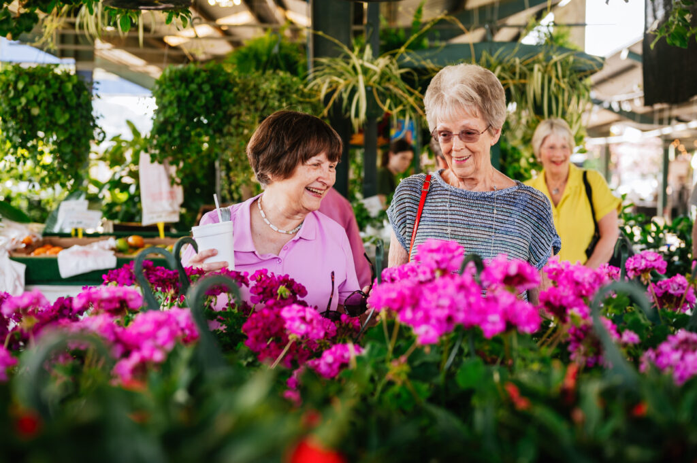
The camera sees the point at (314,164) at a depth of 6.1 feet.
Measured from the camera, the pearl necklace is 6.2 feet away.
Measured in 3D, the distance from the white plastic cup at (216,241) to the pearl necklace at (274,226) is 1.0 feet.
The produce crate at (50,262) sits 9.4 feet from the camera.
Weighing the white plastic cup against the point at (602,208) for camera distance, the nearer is the white plastic cup.
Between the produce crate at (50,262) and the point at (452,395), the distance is 6.7 feet.
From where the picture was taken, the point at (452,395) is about 3.9 feet away.
